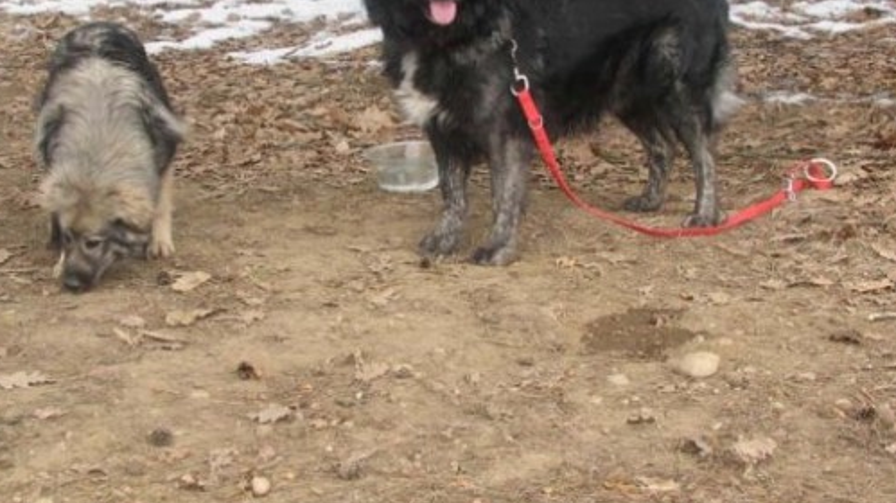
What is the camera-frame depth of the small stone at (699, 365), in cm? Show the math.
Edge pixels: (673, 367), (721, 360)
Physical size across the line of sight ≈ 17.0 cm
Size in pixels = sqrt((721 - 673)^2 + (367 - 360)^2) = 49 px
Focal length ≈ 1230 px
Depth = focal length * physical size / size in pixels = 1230 * 17.0 / 49 = 426.7 cm
